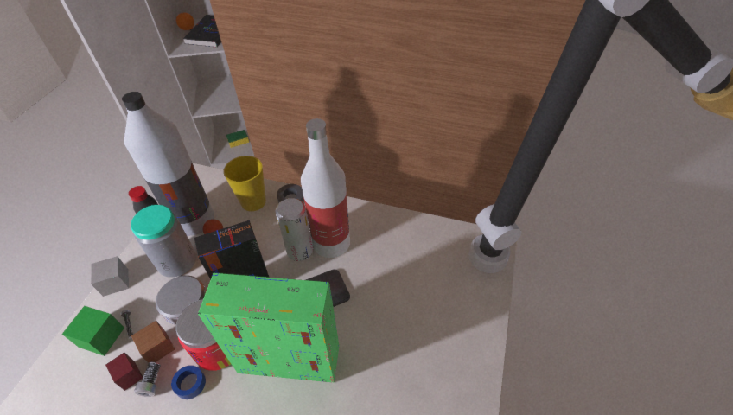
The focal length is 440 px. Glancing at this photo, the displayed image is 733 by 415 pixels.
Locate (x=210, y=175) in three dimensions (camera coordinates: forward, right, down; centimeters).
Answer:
(102.2, -36.3, -7.3)

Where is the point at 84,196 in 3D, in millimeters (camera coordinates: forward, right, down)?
(1823, -1171, -45)

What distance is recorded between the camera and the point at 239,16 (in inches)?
39.73

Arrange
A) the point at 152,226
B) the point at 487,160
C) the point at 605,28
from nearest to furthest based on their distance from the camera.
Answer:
the point at 605,28
the point at 152,226
the point at 487,160

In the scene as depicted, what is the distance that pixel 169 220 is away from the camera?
762mm

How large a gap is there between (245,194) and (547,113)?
588 millimetres

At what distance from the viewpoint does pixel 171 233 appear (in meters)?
0.77

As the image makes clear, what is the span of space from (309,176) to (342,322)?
0.873 ft

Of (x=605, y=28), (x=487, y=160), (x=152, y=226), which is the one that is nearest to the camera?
(x=605, y=28)

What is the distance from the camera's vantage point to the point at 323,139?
0.67 meters

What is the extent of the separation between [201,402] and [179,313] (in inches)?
6.04

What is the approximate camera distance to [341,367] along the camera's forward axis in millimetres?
727

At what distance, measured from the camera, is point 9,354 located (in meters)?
1.39

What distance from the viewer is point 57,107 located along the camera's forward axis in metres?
2.23

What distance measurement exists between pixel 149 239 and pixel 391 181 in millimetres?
694

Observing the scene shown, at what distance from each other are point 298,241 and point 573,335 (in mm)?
1034

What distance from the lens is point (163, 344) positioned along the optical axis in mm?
723

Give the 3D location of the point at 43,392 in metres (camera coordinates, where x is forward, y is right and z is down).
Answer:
(0.709, -0.521, 0.298)

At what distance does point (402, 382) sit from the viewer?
0.71 metres

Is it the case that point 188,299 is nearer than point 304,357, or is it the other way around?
point 304,357

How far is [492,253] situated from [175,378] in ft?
1.90

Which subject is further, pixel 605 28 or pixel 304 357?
pixel 304 357

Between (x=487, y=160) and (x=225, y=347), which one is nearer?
(x=225, y=347)
